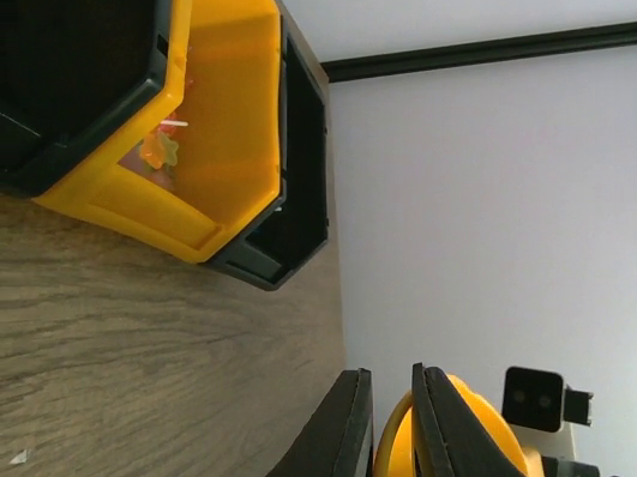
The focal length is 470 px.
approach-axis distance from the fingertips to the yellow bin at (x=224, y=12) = 28 centimeters
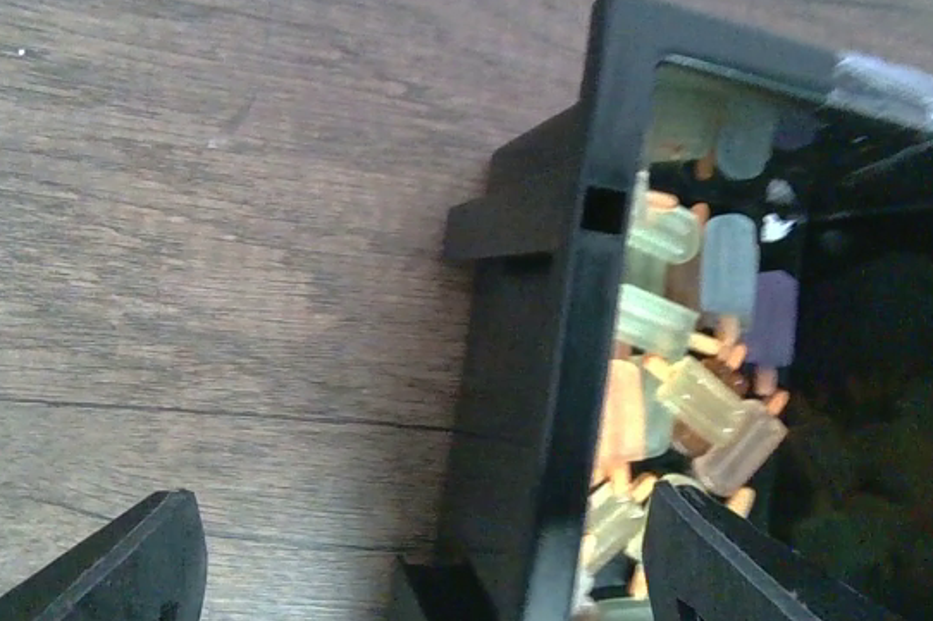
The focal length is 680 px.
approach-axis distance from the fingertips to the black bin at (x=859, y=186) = 8 centimeters
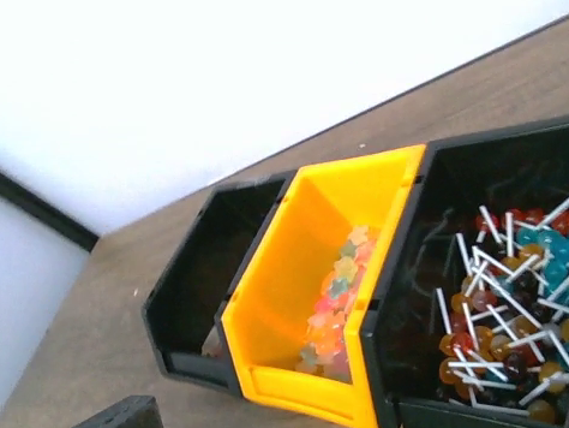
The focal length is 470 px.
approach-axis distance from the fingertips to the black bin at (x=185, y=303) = 30 centimeters
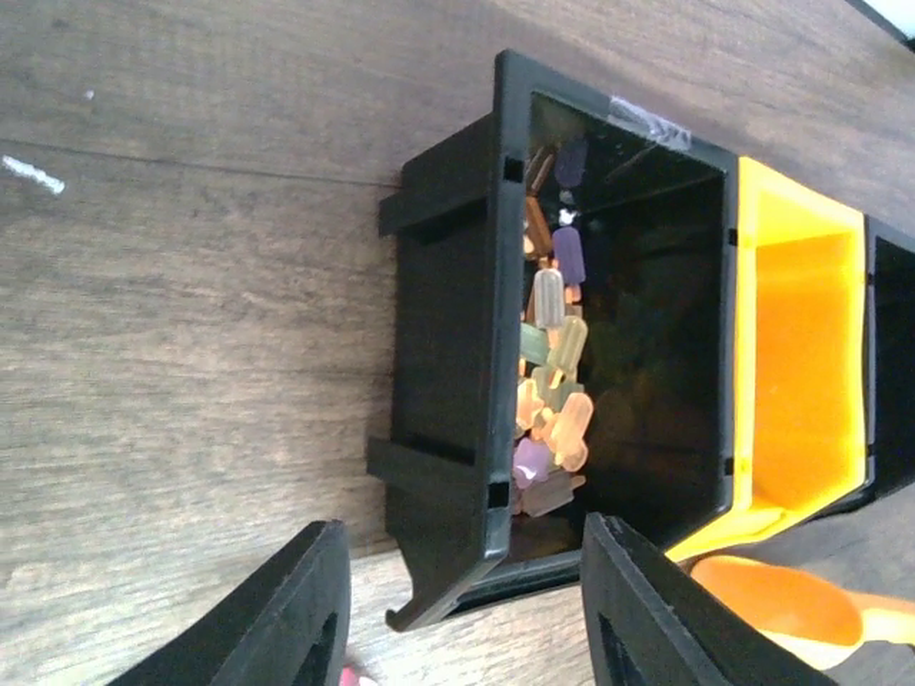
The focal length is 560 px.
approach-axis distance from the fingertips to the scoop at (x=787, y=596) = 16 centimeters
